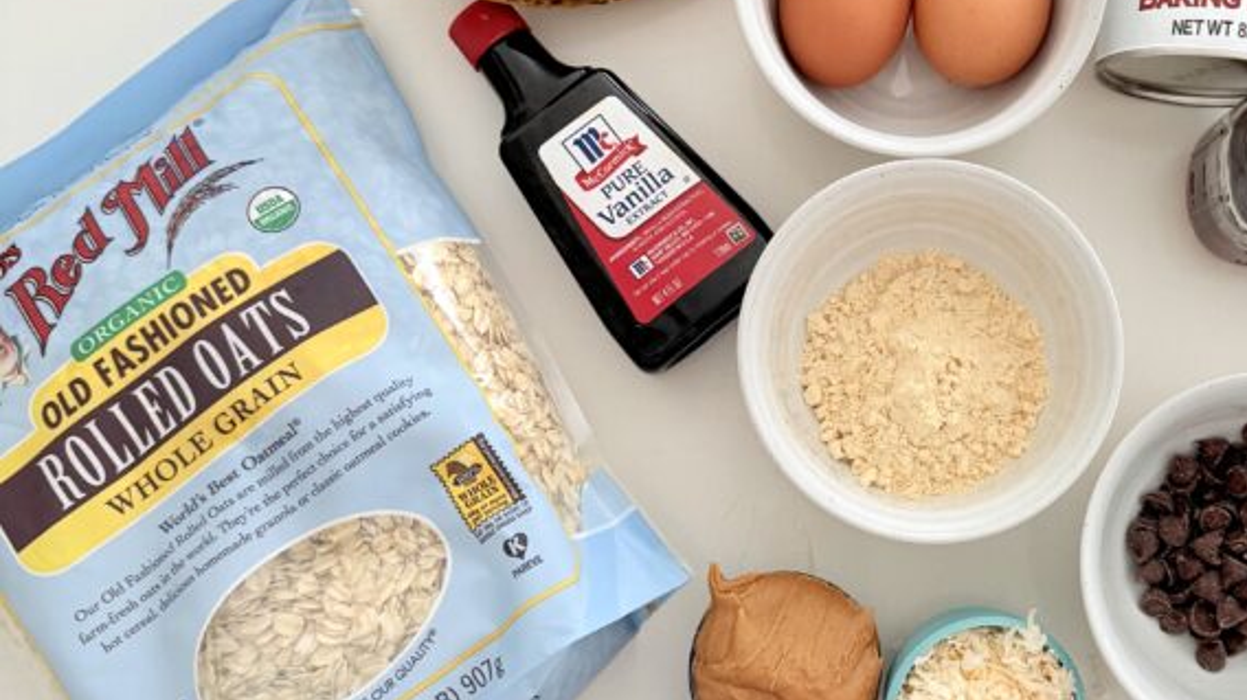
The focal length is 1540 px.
Prompt: Could you tell me how far apart the white ceramic bowl near (1000, 251) and the bowl of protein powder near (931, 352) really are?
A) 1.7 cm
B) 2.7 cm
C) 4.2 cm
Response: C

Prompt: From this vantage point, how far off is the bowl of protein powder near (931, 352)?
A) 49.4 cm
B) 102.5 cm
Response: A

Prompt: If you stretched a string from the spot at pixel (578, 350) straight to the spot at pixel (934, 466), how long would it be?
A) 22.1 cm
B) 64.9 cm
C) 12.9 cm
D) 37.8 cm
Response: C

Prompt: Work out how far the white ceramic bowl near (1000, 251) is from the camera's viewpoint.
A) 50.8 cm
B) 33.2 cm
Response: A

Prompt: Distance of the spot at pixel (578, 350) from the lens?
A) 26.8 cm
B) 52.4 cm
C) 13.8 cm
Response: B

Prompt: How far does the spot at pixel (798, 608) sit from the spot at pixel (1028, 18)?
A) 19.9 cm
B) 42.1 cm
Response: A

Prompt: How far does the spot at pixel (934, 466) lie from the point of view of this shot?
A) 49.0 cm
B) 71.8 cm
Response: A

Prompt: i need the depth for the spot at pixel (1028, 18)
A) 22.0 cm
B) 4.8 cm
C) 10.3 cm
D) 47.0 cm
Response: D

